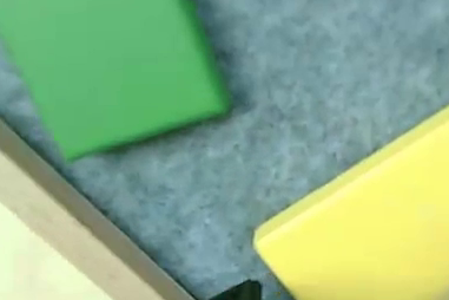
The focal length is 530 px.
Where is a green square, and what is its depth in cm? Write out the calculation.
Pixel: (98, 32)
Opposite edges: (20, 77), (195, 6)
Size in the image = √((195 − 20)² + (77 − 6)²) = 189 px
Actual size ≈ 3.6 cm
Depth = focal length × actual size ÷ size in the image = 530 × 3.6 ÷ 189 = 10.1 cm
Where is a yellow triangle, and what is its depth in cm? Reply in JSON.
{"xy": [398, 246], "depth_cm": 11.5}
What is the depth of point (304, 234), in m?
0.114
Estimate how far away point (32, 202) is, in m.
0.112
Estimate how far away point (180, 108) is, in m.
0.102
